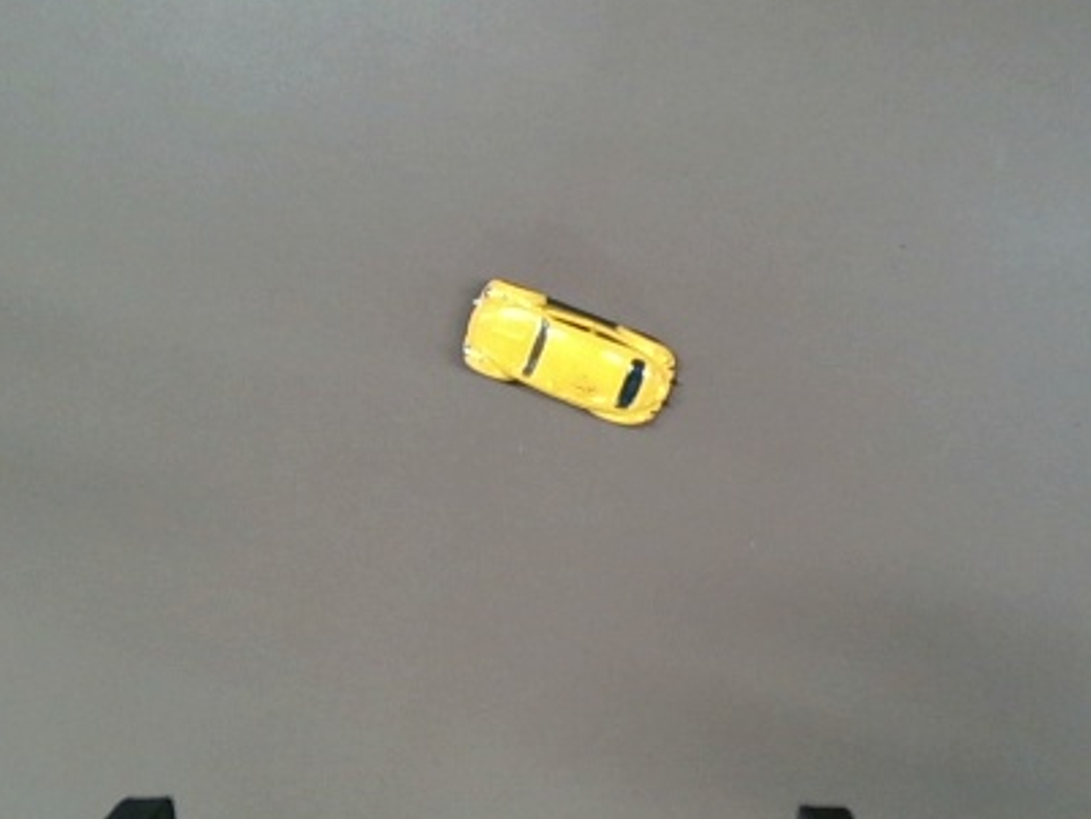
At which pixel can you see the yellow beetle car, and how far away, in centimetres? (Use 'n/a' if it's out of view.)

[564, 357], 51.8 cm

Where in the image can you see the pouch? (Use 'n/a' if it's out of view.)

n/a

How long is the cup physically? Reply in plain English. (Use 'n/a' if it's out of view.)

n/a

